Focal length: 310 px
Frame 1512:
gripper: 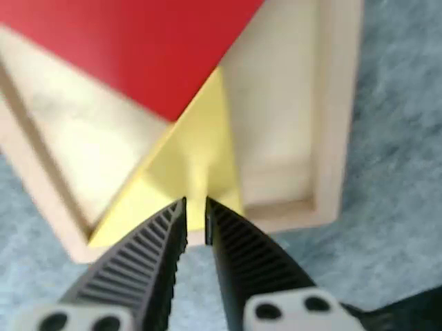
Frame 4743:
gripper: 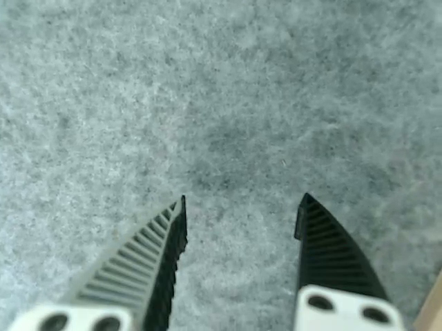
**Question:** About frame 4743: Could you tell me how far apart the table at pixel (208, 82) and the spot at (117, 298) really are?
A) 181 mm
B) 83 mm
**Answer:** B

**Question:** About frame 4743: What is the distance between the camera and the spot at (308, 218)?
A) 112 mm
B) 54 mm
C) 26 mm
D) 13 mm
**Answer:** A

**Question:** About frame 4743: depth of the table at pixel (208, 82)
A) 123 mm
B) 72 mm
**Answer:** A

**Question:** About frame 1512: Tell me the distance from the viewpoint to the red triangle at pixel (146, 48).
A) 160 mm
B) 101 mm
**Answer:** B

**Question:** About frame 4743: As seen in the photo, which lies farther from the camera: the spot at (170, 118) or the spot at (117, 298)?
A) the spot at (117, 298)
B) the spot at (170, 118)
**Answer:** B

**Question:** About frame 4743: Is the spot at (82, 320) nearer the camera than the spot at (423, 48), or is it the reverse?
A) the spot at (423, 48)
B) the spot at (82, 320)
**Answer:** B

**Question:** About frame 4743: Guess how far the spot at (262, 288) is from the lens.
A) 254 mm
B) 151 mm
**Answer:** B

